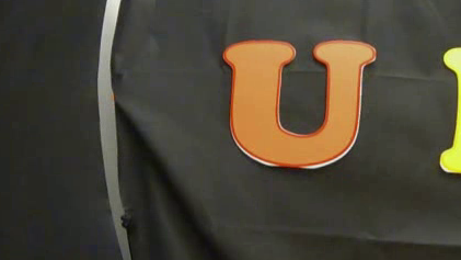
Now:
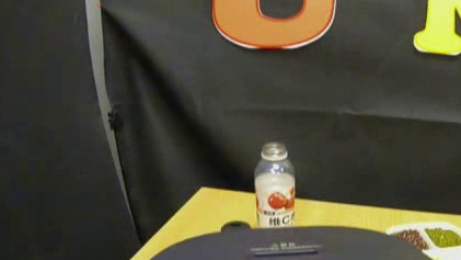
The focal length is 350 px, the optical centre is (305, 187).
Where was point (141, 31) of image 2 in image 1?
[156, 134]
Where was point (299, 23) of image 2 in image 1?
[321, 140]
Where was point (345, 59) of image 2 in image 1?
[367, 181]
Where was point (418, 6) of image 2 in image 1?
[447, 118]
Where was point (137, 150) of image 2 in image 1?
[149, 254]
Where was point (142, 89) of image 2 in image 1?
[157, 197]
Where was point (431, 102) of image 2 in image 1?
[455, 224]
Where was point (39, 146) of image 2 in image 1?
[48, 245]
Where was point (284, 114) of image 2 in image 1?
[302, 237]
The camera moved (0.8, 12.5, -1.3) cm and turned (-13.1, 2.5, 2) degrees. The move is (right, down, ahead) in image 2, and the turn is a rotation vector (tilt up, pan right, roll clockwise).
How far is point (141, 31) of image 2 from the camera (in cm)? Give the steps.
Same point in image 1: (156, 134)
Lens distortion: too large to triangulate
Estimated depth ≈ 66.8 cm
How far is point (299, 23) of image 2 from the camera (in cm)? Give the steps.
Same point in image 1: (321, 140)
Lens distortion: too large to triangulate
Estimated depth ≈ 64.7 cm
